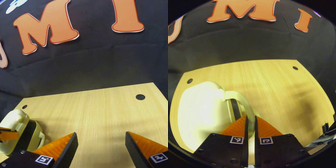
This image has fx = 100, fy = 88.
How far does the camera sit from pixel (154, 33)? Roughly 38.1 cm
How far does the camera sit from pixel (112, 145)? Roughly 29.9 cm
How far does the camera sit from pixel (27, 54)? Roughly 53.5 cm
How far does the camera sit from pixel (96, 31)? Roughly 43.1 cm
How far does the camera sit from pixel (40, 124)? Roughly 49.9 cm
How far does the camera sit from pixel (78, 22)? Roughly 40.7 cm
what depth is pixel (76, 25) at Roughly 41.8 cm
